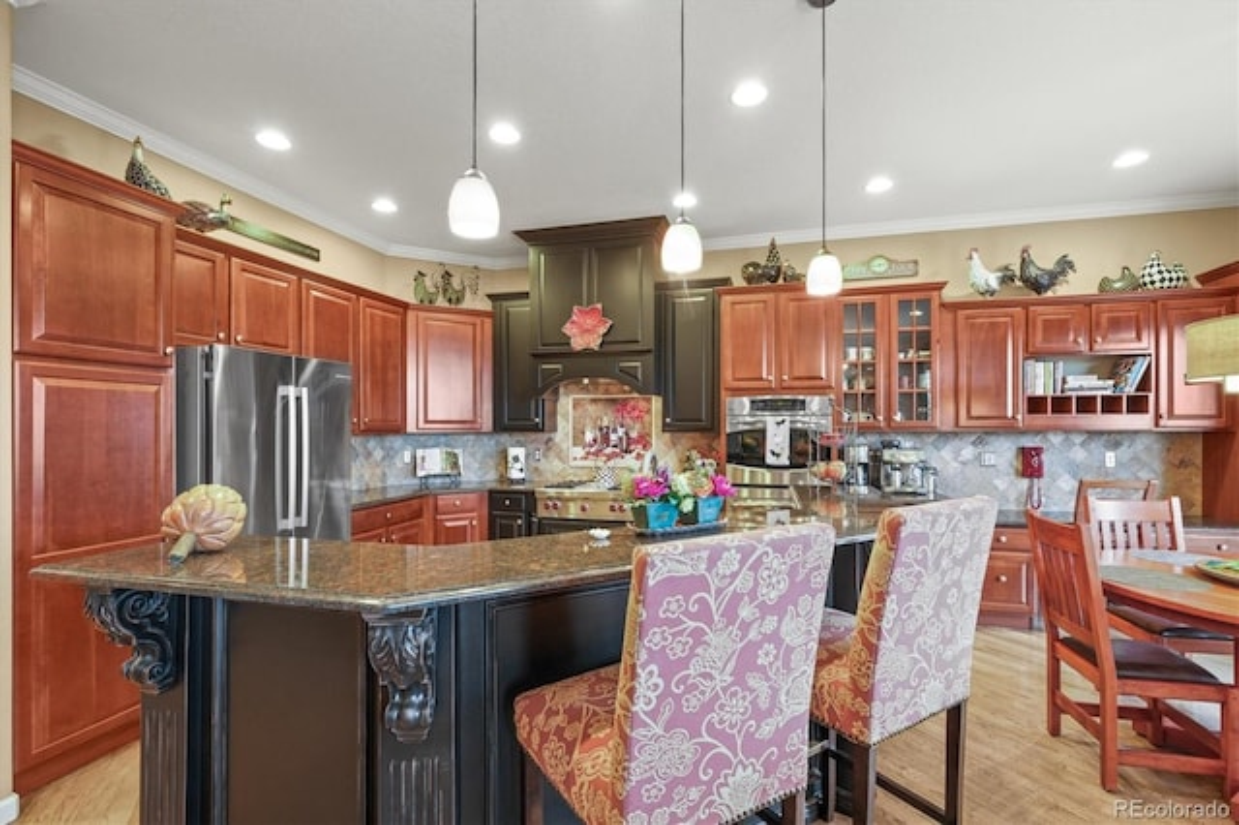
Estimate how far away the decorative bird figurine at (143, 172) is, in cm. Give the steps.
Endpoints: (135, 138), (168, 199)
Real size ≈ 31.9 cm
Size in pixels = √((168 - 135)² + (199 - 138)²) = 69 px
Focal length ≈ 580 px
Depth = focal length · real size / size in pixels = 580 · 31.9 / 69 = 268.1 cm
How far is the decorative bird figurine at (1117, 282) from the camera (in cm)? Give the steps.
Endpoints: (1097, 284), (1139, 280)
Real size ≈ 28.6 cm
Size in pixels = √((1139 - 1097)² + (284 - 280)²) = 42 px
Depth = focal length · real size / size in pixels = 580 · 28.6 / 42 = 395.0 cm
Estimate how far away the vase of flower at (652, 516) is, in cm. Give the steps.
Endpoints: (632, 517), (679, 515)
Real size ≈ 15.0 cm
Size in pixels = √((679 - 632)² + (517 - 515)²) = 47 px
Depth = focal length · real size / size in pixels = 580 · 15.0 / 47 = 185.1 cm
